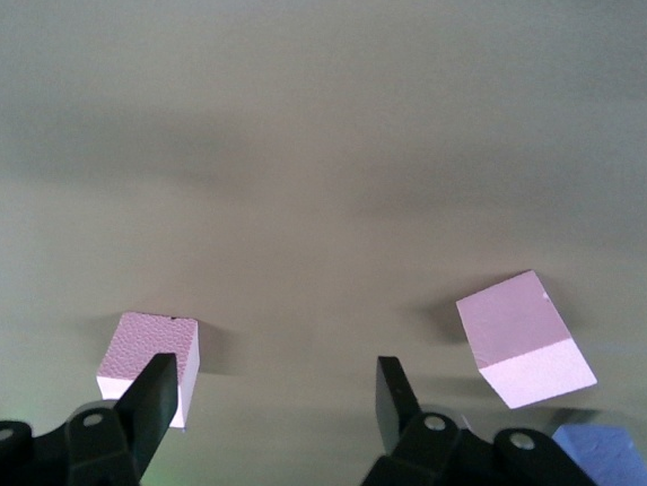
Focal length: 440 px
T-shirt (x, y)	Not in this picture.
